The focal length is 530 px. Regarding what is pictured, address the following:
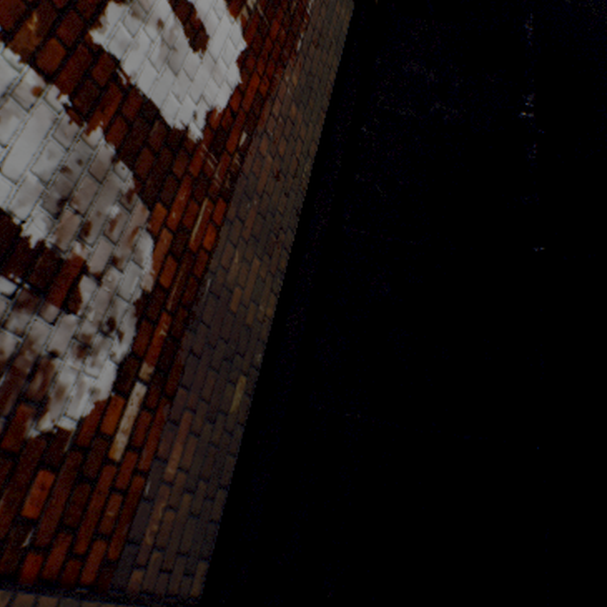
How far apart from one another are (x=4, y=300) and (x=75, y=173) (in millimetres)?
510

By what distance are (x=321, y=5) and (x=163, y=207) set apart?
255 centimetres

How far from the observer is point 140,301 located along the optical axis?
7.18 feet

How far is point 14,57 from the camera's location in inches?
63.3

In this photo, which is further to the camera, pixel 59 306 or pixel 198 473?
pixel 198 473

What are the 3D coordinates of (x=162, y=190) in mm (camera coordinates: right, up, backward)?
(-622, 506, -2278)

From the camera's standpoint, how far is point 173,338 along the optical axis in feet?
7.85

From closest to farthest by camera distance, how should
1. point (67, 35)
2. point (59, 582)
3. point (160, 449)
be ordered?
point (67, 35), point (59, 582), point (160, 449)

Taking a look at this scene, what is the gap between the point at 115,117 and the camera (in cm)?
201

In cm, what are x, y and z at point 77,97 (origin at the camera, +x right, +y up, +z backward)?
(-82, 75, -184)

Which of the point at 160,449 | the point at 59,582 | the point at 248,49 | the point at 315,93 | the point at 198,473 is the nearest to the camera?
the point at 59,582

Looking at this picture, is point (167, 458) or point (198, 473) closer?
point (167, 458)

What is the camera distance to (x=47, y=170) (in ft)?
5.73

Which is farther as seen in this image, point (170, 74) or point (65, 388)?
point (170, 74)

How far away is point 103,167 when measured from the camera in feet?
6.47

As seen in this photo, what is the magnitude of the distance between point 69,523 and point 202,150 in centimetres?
164

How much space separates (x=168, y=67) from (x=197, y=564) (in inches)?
89.6

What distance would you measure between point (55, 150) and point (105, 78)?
0.39 metres

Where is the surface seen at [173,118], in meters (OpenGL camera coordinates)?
(-0.59, 0.85, -2.33)

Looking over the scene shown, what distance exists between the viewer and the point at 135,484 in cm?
222

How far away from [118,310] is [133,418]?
442 mm

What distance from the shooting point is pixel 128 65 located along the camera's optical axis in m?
2.06

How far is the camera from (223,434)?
2.79 m
